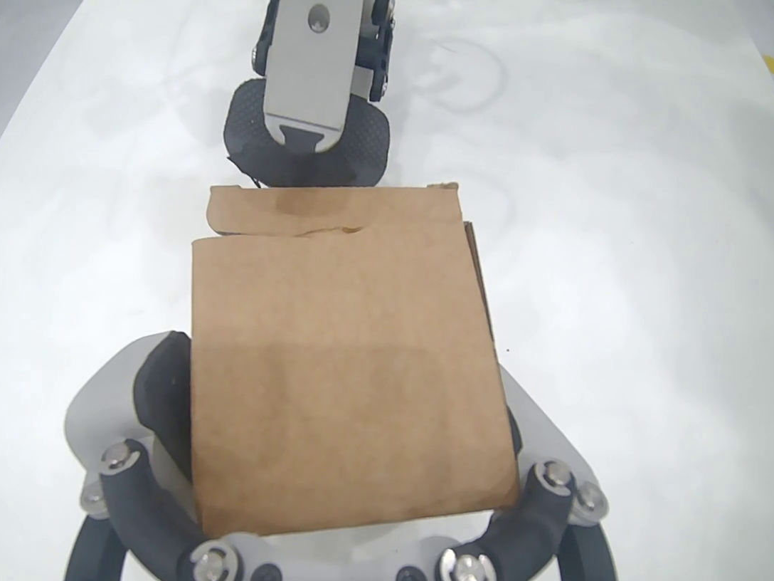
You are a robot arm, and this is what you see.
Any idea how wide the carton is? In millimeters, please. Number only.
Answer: 82
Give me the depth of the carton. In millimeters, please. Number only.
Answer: 89
